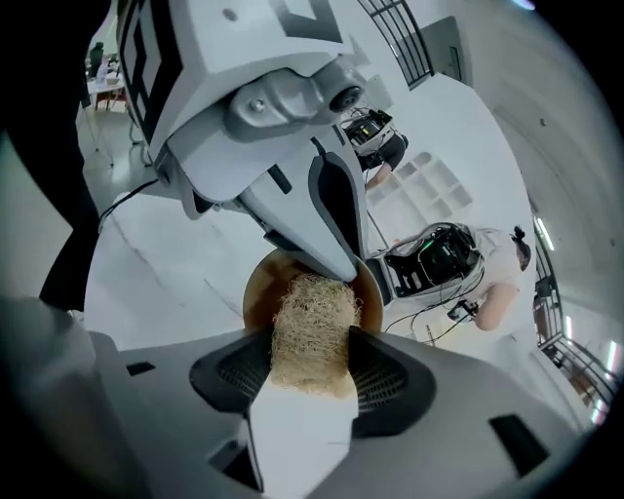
Query: what's the real distance the bowl at pixel (256, 288) to the scrubber at pixel (311, 312)
[cm] A rough figure will do. Leave out the unit.
Result: 6
Query: How far from the camera would you say the scrubber at pixel (311, 312) is? [cm] A rough figure will do. Leave out the unit.
Result: 9
Query: Does the spot at (321, 140) lie farther from the camera than the bowl at pixel (256, 288)?
Result: nope
Query: how far behind the spot at (309, 226), depth-wise, is the spot at (182, 271)? [cm] A rough figure will do. Leave out the unit.
Result: 12
Query: Distance of the spot at (181, 236) from the lens? [cm] A rough figure will do. Leave out the unit.
Result: 23
Query: How far does the spot at (349, 162) lie from the point of view of this shot? [cm] A rough figure will do. Leave out the unit.
Result: 11
